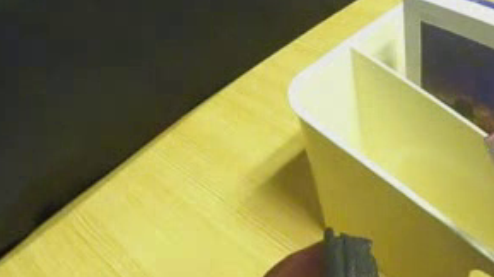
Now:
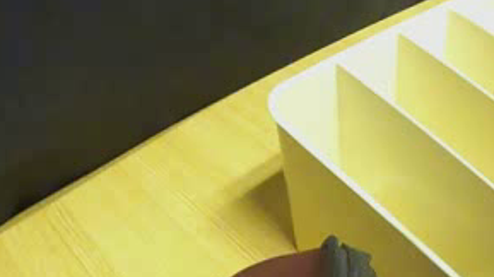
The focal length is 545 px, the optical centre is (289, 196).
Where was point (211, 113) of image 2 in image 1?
[222, 100]
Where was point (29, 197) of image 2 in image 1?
[51, 207]
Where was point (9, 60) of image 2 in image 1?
[13, 78]
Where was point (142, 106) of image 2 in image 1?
[153, 104]
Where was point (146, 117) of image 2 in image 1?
[157, 113]
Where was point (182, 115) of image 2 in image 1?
[192, 106]
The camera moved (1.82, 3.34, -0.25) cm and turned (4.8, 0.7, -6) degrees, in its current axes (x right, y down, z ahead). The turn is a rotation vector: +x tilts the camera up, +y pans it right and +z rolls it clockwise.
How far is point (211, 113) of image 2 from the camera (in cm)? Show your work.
Match in image 1: (222, 100)
Lens distortion: too large to triangulate
Depth by eye ~ 70.5 cm
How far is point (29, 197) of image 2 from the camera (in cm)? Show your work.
Match in image 1: (51, 207)
Lens distortion: too large to triangulate
Depth by eye ~ 58.8 cm
